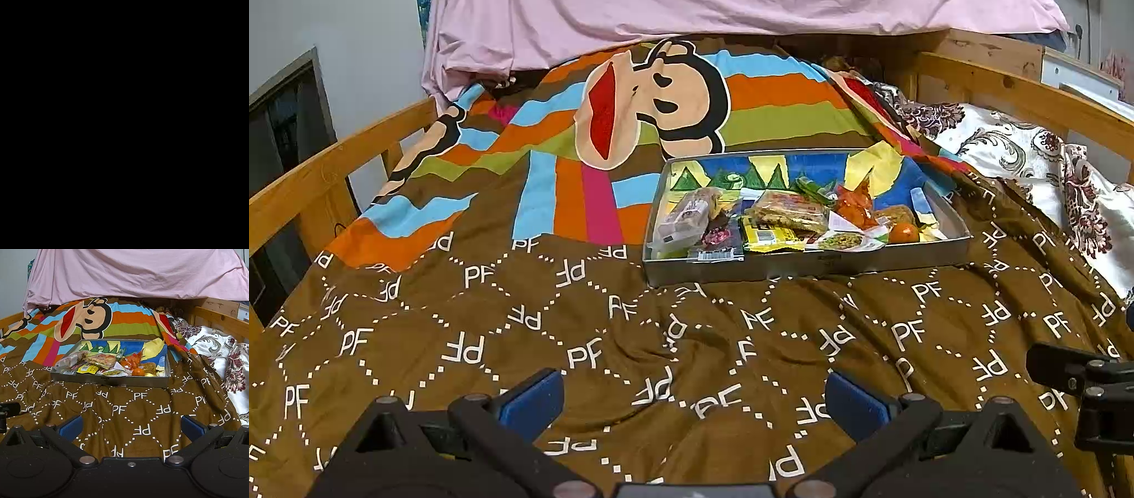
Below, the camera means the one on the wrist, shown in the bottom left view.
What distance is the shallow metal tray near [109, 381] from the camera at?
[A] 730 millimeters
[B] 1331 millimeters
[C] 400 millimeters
[C] 400 millimeters
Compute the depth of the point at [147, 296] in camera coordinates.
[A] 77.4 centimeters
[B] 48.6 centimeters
[A] 77.4 centimeters
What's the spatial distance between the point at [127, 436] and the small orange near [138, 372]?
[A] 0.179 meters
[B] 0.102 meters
[A] 0.179 meters
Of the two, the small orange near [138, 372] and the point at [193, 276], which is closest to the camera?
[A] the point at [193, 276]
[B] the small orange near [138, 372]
[B] the small orange near [138, 372]
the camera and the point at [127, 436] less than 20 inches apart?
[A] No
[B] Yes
[B] Yes
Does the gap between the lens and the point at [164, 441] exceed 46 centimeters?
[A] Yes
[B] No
[B] No
